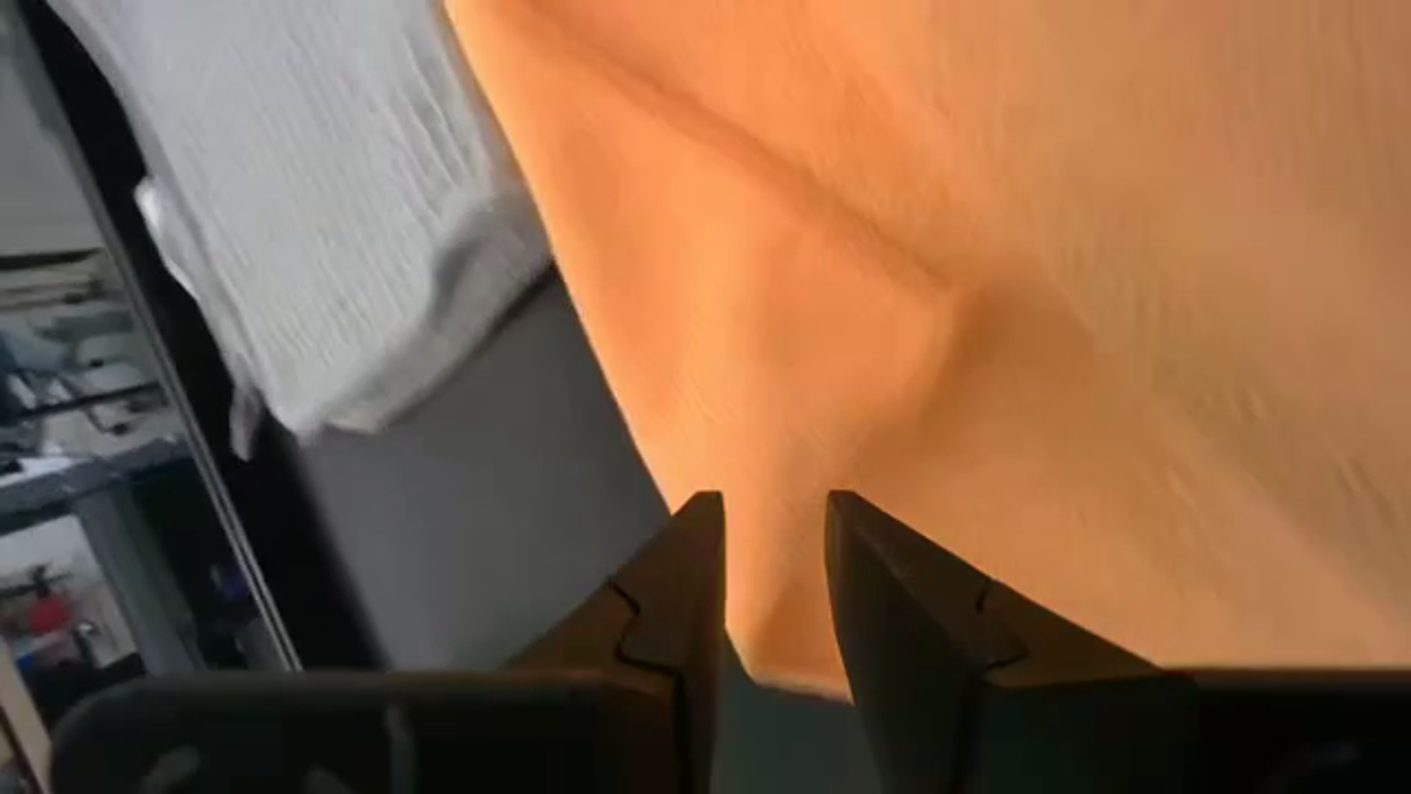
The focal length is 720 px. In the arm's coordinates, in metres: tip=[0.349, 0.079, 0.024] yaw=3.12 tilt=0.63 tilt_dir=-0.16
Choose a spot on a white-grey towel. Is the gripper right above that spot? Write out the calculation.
White-grey towel: at (349, 212)
Spot straight below the gripper: (836, 486)
Error right in the picture ≈ -0.145 m
Error up in the picture ≈ 0.047 m
Picture right, in the arm's axes = (cos(yaw), sin(yaw)) = (cos(3.12), sin(3.12)) = (-1.000, 0.022)
Picture up, in the arm's axes = (-sin(yaw), cos(yaw)) = (-0.022, -1.000)
Move = error right × picture right + error up × picture up = -0.145 × (-1.000, 0.022) + 0.047 × (-0.022, -1.000) = (0.144, -0.050) m
Target = tip + move = (0.349, 0.079) + (0.144, -0.050) = (0.493, 0.029) m
Distance to move = √(0.144² + (-0.050)²) = 0.152 m
Lined up (within 0.02 m)? 0.152 ≥ 0.02, so no
